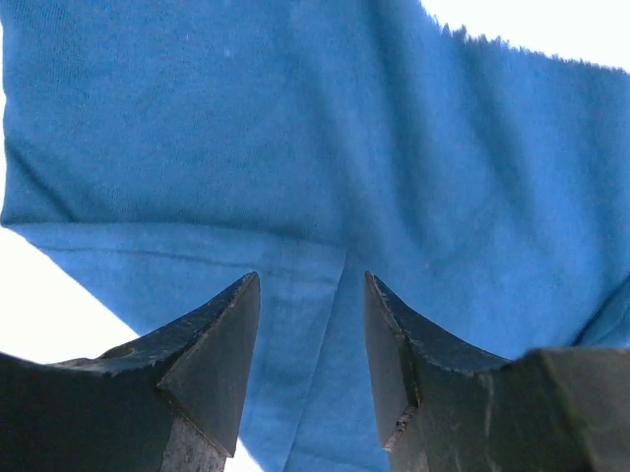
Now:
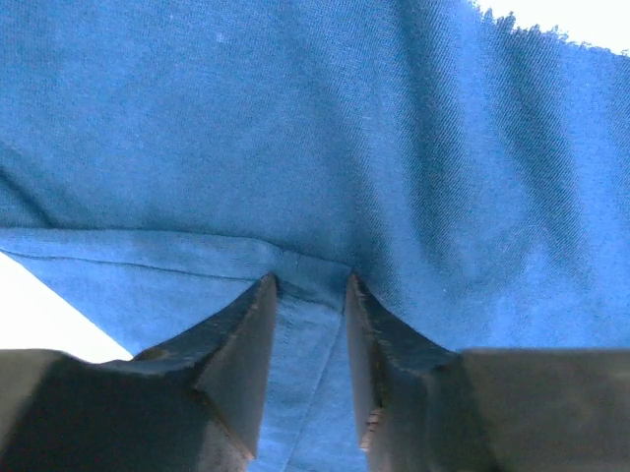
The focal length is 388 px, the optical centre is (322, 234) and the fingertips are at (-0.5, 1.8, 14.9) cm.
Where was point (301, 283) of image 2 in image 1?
[298, 266]
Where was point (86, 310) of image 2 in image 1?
[104, 298]
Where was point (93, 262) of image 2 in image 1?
[111, 252]
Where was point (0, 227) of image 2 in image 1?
[30, 225]
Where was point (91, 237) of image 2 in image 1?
[110, 230]
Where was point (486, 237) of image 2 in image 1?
[459, 213]
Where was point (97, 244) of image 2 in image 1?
[116, 236]
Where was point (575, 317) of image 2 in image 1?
[541, 283]
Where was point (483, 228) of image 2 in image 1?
[456, 205]
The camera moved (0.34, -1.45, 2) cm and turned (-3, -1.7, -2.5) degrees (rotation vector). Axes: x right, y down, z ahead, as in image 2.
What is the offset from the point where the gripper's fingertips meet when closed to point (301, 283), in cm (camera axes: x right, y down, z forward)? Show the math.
In image 1: (298, 266)
Lens distortion: small
With the camera's turn undone = (298, 266) rotated by (3, 1.7, 2.5) degrees = (309, 245)
Parallax in y = 245 - 283 = -38 px
Pixels from centre = 245 - 234 = 11 px
Depth = (focal length * move down - pixels from centre * move ahead) / parallax = (388 * (-1.45) - 11 * 2) / (-38) = (-562.6 - 22) / (-38) = -584.6 / (-38) = 15.4 cm
Right of the camera = (x - centre x) * depth / focal length = (301 - 322) * 15.4 / 388 = -0.8 cm
Down from the camera = (y - centre y) * depth / focal length = (283 - 234) * 15.4 / 388 = 1.9 cm
Offset = (right, down, depth) - fingertips = (-0.8, 1.9, 15.4) - (-0.5, 1.8, 14.9) = (-0.3, 0.1, 0.5) cm
Between the fingers? yes
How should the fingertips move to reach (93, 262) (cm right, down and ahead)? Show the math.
In image 1: (111, 252)
Lens distortion: small
With the camera's turn undone = (111, 252) rotated by (3, 1.7, 2.5) degrees = (126, 223)
Parallax in y = 223 - 262 = -39 px
Pixels from centre = 223 - 234 = -11 px
Depth = (focal length * move down - pixels from centre * move ahead) / parallax = (388 * (-1.45) - (-11) * 2) / (-39) = (-562.6 - (-22)) / (-39) = -540.6 / (-39) = 13.9 cm
Right of the camera = (x - centre x) * depth / focal length = (93 - 322) * 13.9 / 388 = -8.2 cm
Down from the camera = (y - centre y) * depth / focal length = (262 - 234) * 13.9 / 388 = 1.0 cm
Offset = (right, down, depth) - fingertips = (-8.2, 1.0, 13.9) - (-0.5, 1.8, 14.9) = (-7.7, -0.8, -1.0) cm
Between the fingers? no
